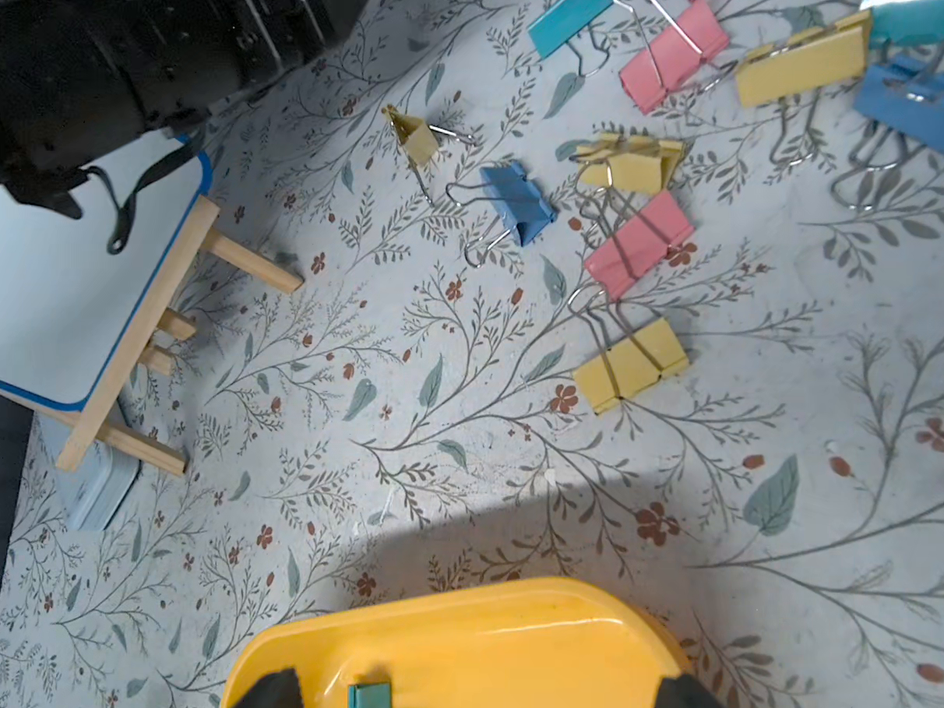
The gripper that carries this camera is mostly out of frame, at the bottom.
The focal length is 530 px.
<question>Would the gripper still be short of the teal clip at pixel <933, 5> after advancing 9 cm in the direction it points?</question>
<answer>Yes</answer>
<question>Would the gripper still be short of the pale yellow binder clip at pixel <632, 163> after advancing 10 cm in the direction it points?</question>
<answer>Yes</answer>
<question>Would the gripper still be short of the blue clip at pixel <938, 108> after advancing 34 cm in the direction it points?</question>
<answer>No</answer>
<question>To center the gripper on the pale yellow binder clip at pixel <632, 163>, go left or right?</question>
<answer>Right for the pale yellow binder clip at pixel <632, 163>.</answer>
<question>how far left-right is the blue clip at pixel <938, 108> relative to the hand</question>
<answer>17.7 cm to the right, roughly.</answer>
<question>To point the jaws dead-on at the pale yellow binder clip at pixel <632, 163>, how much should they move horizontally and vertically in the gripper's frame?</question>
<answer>In the gripper's own frame, pointing the fingers straight at the pale yellow binder clip at pixel <632, 163> calls for a shift of 7.5 cm to the right and 7.0 cm up.</answer>
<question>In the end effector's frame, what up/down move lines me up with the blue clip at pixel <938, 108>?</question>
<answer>The up/down move of the end effector in its own frame that lines it up with the blue clip at pixel <938, 108> is 9.2 cm up.</answer>
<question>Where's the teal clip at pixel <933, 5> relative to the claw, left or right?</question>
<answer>Going by the photo, right.</answer>
